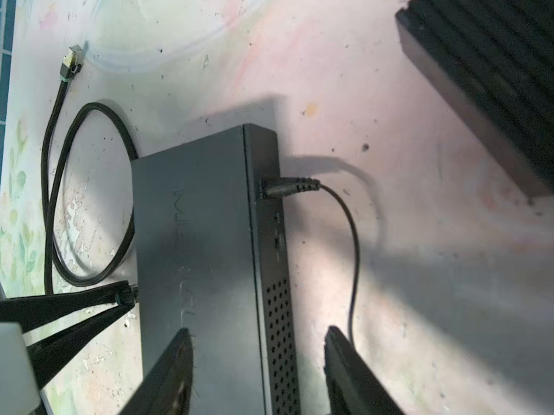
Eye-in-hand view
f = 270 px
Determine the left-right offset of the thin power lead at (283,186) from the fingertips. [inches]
Right: 0.6 in.
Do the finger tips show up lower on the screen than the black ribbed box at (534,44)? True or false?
True.
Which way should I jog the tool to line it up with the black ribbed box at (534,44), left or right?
Right.
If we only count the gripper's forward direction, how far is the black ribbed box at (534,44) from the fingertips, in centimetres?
Approximately 1.5 cm.
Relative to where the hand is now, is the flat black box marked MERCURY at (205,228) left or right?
Left.
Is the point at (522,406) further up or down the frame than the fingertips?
Down.
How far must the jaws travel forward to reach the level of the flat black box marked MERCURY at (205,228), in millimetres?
Approximately 52 mm.
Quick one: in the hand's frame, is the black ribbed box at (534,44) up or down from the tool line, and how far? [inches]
Up: 3.5 in.
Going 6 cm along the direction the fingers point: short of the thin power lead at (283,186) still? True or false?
False.
